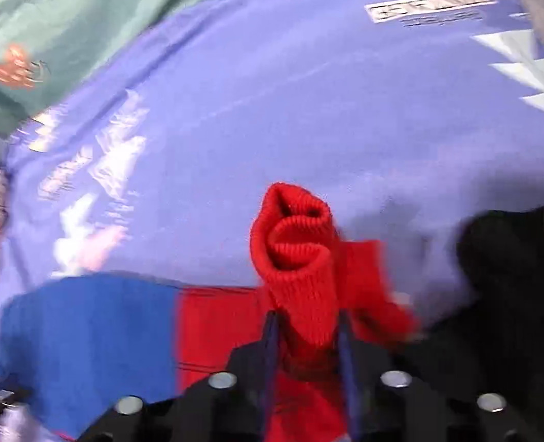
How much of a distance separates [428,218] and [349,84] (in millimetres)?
162

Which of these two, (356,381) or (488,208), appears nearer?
(356,381)

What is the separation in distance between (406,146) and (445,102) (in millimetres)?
65

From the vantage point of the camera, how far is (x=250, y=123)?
314 millimetres

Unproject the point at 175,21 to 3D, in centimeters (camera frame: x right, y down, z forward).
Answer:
(-17.6, -34.5, 45.4)

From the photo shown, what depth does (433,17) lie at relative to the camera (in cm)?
28.3

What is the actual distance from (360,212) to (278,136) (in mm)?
115

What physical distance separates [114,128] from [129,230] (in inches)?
7.57

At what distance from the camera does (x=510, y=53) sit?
0.760 ft

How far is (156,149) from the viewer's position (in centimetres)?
36.8

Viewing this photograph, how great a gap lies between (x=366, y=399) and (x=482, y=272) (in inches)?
4.65

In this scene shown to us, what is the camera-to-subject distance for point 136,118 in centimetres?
41.3

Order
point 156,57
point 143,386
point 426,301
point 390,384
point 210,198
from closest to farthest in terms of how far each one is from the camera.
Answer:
1. point 390,384
2. point 426,301
3. point 143,386
4. point 210,198
5. point 156,57

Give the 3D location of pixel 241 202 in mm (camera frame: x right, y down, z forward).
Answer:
(-27, -16, 276)

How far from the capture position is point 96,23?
0.46m

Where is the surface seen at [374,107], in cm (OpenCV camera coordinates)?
(9.0, -10.3, 26.2)

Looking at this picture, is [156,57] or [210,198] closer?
[210,198]

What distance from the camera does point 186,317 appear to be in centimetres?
24.3

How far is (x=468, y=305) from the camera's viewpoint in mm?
158

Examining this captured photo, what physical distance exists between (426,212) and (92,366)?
32.1 cm

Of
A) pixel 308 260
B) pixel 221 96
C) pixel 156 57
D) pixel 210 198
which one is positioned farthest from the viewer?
pixel 156 57

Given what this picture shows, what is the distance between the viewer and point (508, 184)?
0.600ft
